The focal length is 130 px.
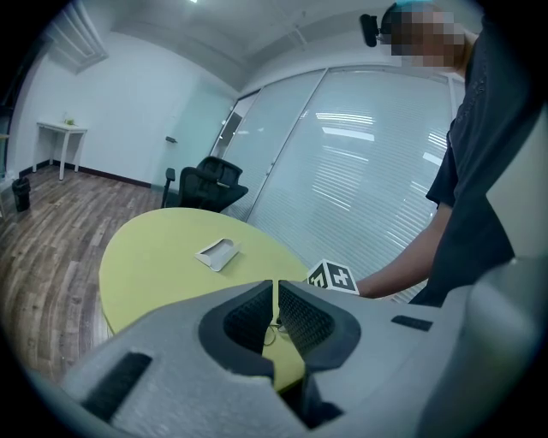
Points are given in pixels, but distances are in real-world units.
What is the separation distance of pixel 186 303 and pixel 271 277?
0.431 meters

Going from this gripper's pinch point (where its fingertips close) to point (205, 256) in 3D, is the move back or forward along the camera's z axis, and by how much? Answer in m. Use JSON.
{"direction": "forward", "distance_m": 0.243}

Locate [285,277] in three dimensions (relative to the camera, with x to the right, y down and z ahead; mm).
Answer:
(47, 242, 492)

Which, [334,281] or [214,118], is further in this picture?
[214,118]

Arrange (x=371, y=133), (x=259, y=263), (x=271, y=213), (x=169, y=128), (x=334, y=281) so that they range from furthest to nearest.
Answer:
1. (x=169, y=128)
2. (x=271, y=213)
3. (x=371, y=133)
4. (x=259, y=263)
5. (x=334, y=281)

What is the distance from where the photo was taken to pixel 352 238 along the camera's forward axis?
23.65 inches

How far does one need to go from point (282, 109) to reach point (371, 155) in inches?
41.30

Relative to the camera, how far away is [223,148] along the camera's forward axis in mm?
2323

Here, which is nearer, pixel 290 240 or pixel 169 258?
pixel 169 258

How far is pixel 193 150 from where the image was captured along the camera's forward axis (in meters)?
2.039

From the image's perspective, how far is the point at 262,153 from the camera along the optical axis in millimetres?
1161

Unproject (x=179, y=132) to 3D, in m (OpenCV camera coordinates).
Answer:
(-1.664, -1.512, 1.731)

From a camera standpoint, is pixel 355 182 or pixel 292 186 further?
pixel 292 186

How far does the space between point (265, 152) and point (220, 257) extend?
1056 mm

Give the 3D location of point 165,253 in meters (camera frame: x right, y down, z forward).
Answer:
(-0.309, 0.104, 0.300)

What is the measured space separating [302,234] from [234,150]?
1439 mm

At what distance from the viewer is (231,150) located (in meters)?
1.623

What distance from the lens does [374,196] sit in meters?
0.554

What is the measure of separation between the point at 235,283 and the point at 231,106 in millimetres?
3170

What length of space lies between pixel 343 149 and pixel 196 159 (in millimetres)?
2506

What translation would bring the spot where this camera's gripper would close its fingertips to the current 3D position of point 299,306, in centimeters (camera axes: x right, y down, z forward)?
(1.0, 0.9, -3.1)

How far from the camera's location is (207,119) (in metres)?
1.954

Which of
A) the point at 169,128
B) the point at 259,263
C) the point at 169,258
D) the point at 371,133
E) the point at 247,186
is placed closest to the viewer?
the point at 169,258

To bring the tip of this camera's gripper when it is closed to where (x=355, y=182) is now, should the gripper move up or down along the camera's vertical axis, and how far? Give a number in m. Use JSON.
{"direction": "up", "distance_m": 0.244}

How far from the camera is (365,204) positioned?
58.1cm

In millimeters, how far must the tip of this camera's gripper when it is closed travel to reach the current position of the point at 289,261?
552

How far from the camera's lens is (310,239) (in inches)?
29.44
